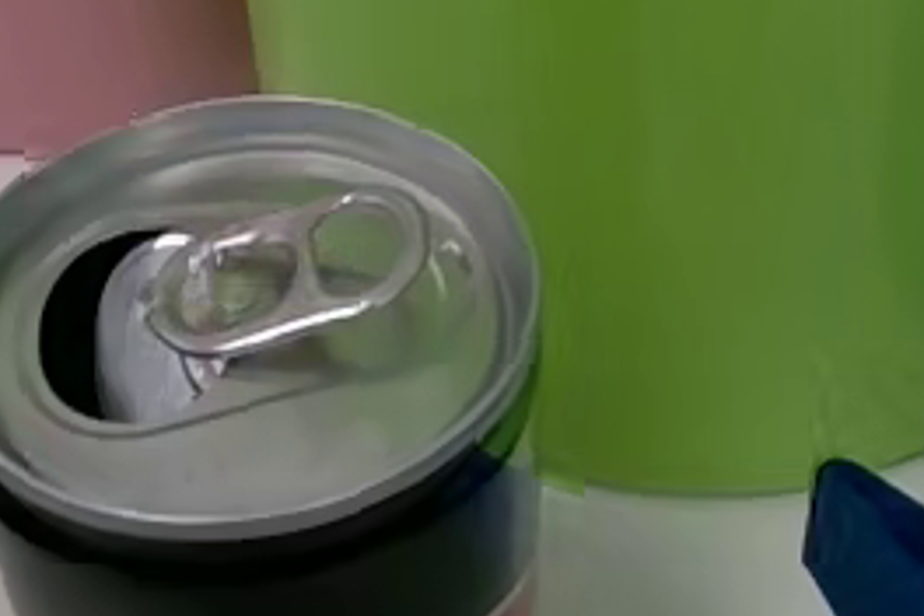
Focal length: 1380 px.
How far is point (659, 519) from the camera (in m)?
0.214
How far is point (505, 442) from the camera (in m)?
0.107
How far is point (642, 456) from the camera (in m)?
0.213
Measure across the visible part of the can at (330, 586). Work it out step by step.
Real size ≈ 4.7 cm
Edges: (5, 586), (533, 586)
Size in the image = 533 − 5 = 528 px
